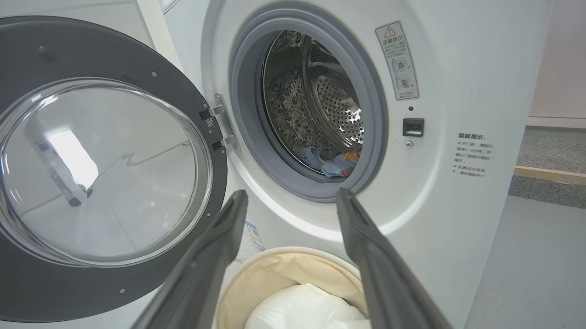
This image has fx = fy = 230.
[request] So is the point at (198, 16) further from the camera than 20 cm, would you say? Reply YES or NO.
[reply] YES
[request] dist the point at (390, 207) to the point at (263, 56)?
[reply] My estimate is 37.0 cm.
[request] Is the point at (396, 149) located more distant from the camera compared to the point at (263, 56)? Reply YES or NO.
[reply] NO
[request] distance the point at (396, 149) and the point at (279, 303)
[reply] ~43.2 cm
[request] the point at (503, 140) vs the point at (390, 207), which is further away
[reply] The point at (390, 207) is more distant.
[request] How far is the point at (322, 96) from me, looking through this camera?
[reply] It's about 68.3 cm away.
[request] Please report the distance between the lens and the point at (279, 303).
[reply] Roughly 51.0 cm.
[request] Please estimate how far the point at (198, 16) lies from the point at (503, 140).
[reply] ~49.1 cm
